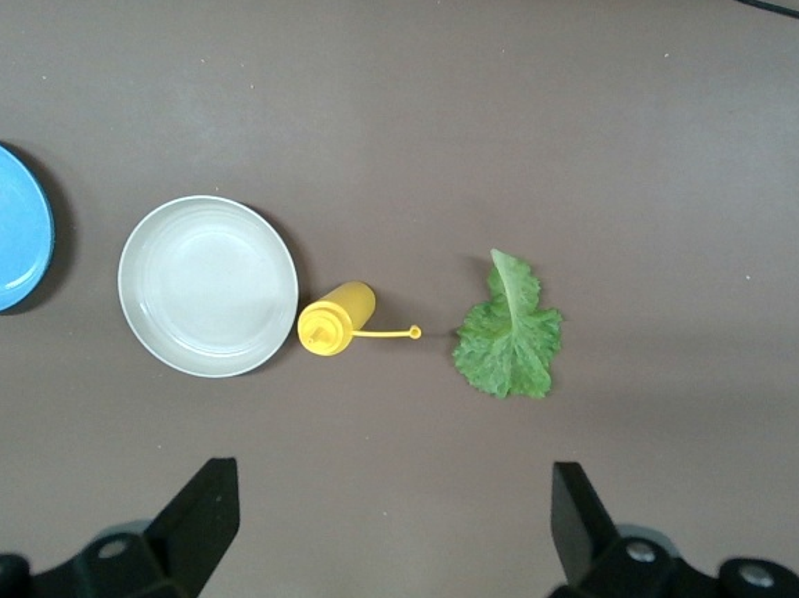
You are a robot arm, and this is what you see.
Going to the lettuce leaf and then back again, does the gripper move leftward first, in the camera's view?
=> No
Were the wrist camera rolled upside down about its lens axis, would the yellow squeeze bottle at (328, 324) show up to the right or left of the lettuce leaf?
=> Right
